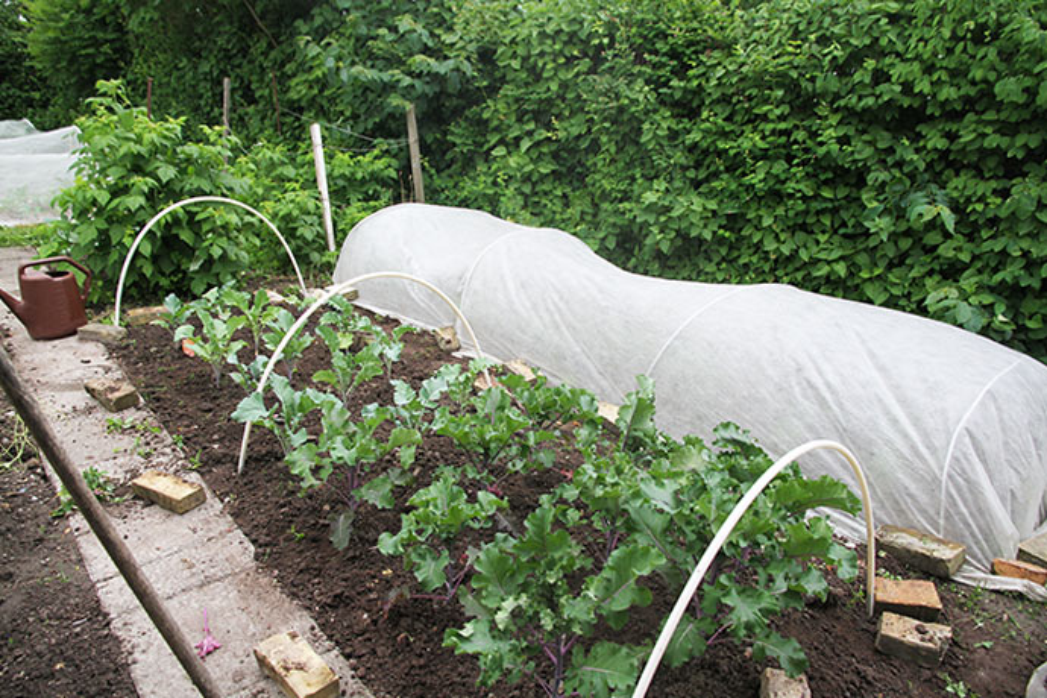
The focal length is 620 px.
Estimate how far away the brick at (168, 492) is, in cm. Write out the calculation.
Edge pixels: (133, 478), (202, 504)
Real size ≈ 32.1 cm
Apparent size = √((202 − 133)² + (504 − 478)²) = 74 px
Distance from the camera = focal length × real size ÷ apparent size = 620 × 32.1 ÷ 74 = 268.9 cm
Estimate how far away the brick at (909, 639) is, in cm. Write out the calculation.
Edge pixels: (876, 631), (948, 647)
Real size ≈ 24.3 cm
Apparent size = √((948 − 876)² + (647 − 631)²) = 74 px
Distance from the camera = focal length × real size ÷ apparent size = 620 × 24.3 ÷ 74 = 203.6 cm
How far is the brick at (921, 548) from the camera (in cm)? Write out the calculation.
Edge pixels: (876, 532), (962, 565)
Real size ≈ 36.6 cm
Apparent size = √((962 − 876)² + (565 − 532)²) = 92 px
Distance from the camera = focal length × real size ÷ apparent size = 620 × 36.6 ÷ 92 = 246.7 cm
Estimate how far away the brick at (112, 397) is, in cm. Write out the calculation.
Edge pixels: (87, 393), (138, 393)
Real size ≈ 28.4 cm
Apparent size = 138 − 87 = 51 px
Distance from the camera = focal length × real size ÷ apparent size = 620 × 28.4 ÷ 51 = 345.3 cm
